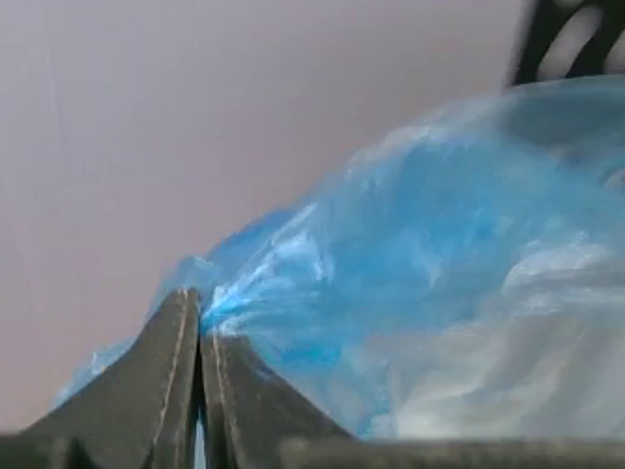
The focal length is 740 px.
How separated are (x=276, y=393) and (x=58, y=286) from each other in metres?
0.502

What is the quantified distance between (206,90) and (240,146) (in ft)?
0.191

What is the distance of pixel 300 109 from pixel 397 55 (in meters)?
0.089

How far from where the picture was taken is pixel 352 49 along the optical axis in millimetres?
571

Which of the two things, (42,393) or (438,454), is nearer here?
(438,454)

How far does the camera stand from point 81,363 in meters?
0.612

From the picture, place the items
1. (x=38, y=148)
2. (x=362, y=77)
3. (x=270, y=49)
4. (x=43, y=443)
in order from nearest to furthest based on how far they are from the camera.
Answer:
(x=43, y=443) < (x=38, y=148) < (x=270, y=49) < (x=362, y=77)

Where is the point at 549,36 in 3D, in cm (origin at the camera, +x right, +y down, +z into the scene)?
(12.4, -10.5, 40.7)

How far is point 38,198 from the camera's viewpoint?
1.662ft

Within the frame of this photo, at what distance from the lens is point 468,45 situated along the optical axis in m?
0.611

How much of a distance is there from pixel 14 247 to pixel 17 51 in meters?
0.150

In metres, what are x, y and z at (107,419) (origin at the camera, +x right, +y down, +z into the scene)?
(-0.023, 0.021, 0.081)

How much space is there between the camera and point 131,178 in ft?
1.758

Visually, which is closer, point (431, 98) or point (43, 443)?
point (43, 443)

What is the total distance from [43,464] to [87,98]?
0.487m

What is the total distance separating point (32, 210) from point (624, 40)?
386mm

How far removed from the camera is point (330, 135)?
1.988 ft

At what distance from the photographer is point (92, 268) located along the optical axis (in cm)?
56.3

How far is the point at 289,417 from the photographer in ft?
0.280

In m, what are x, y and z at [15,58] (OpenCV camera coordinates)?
(-0.190, -0.113, 0.448)

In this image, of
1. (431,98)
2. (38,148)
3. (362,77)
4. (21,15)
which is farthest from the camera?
(431,98)

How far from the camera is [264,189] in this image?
0.604 metres

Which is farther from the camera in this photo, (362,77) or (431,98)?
(431,98)
